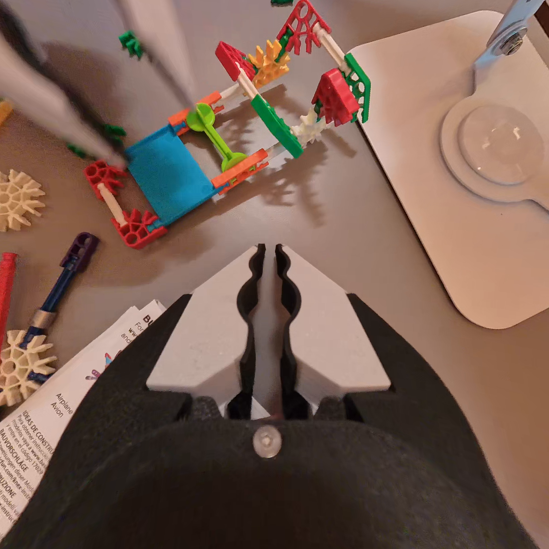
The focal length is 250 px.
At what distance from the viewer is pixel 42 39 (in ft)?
0.55

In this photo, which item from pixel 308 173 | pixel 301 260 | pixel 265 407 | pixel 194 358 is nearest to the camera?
pixel 194 358

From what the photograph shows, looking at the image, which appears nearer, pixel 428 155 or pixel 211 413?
pixel 211 413

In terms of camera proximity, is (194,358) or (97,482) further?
(194,358)

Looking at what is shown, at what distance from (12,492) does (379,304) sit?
0.20m

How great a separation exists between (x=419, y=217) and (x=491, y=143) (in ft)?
0.25

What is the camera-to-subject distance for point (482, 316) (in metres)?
0.16

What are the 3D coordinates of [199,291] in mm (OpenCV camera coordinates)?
(-29, 6, 95)

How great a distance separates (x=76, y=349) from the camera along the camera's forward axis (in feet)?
0.46

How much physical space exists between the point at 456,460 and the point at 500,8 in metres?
0.34

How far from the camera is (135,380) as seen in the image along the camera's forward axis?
64 mm

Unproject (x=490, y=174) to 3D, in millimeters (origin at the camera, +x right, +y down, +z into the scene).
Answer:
(147, -69, 171)

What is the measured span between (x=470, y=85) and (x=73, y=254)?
0.30 metres

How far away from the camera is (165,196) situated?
0.15 m

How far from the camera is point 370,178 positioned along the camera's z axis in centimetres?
17.4

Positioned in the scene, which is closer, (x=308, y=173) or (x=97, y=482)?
(x=97, y=482)

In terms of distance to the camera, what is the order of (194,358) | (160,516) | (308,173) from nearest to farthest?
(160,516)
(194,358)
(308,173)

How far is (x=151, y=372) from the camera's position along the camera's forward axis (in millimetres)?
66

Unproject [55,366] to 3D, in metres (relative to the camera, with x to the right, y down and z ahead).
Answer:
(-0.123, 0.051, 0.137)

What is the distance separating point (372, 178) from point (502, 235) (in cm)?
9.7

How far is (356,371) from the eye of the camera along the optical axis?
6.8 centimetres

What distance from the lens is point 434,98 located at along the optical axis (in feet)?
0.61

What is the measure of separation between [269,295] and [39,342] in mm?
130
